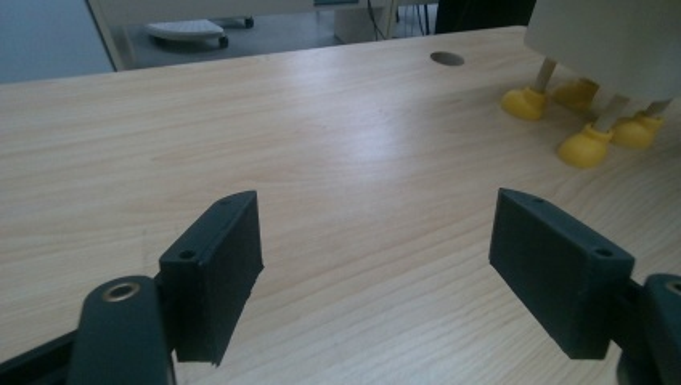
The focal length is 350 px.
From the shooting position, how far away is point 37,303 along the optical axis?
19.3 centimetres

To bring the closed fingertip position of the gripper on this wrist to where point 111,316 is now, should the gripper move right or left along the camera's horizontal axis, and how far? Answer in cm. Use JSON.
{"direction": "left", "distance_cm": 4.7}

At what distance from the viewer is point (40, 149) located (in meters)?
0.288

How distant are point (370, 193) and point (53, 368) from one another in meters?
0.234

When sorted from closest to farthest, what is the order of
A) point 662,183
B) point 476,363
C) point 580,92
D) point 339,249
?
point 476,363 < point 339,249 < point 662,183 < point 580,92

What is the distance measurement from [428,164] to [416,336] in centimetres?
15.9

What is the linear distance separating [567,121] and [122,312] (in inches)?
17.59

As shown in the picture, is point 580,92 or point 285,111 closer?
point 285,111

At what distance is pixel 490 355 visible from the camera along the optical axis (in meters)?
0.191

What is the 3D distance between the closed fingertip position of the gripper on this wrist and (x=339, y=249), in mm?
127

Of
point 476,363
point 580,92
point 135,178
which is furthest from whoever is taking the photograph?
point 580,92

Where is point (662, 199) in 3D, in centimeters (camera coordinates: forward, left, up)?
(29.8, -27.7, -0.6)

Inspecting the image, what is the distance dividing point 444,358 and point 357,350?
0.047 metres

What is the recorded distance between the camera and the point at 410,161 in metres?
0.312

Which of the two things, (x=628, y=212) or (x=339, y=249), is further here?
(x=628, y=212)

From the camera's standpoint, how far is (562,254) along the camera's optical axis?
0.074m

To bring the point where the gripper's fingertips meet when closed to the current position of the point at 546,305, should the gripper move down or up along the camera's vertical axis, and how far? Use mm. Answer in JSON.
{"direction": "down", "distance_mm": 18}

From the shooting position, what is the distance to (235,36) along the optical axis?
6.401ft

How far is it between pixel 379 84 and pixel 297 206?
0.730 feet

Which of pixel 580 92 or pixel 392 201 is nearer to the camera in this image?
pixel 392 201

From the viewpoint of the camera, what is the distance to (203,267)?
0.066 metres

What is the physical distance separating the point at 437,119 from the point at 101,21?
1300mm

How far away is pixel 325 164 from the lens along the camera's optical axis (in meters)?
0.300

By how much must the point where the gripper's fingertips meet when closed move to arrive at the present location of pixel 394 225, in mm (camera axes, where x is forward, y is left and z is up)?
(142, -29, -17)

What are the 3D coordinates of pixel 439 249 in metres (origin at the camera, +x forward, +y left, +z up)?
(0.242, -0.068, -0.040)

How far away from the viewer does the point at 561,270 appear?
0.074 m

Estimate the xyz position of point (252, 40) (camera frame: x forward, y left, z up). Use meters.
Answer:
(1.920, 0.489, 0.838)
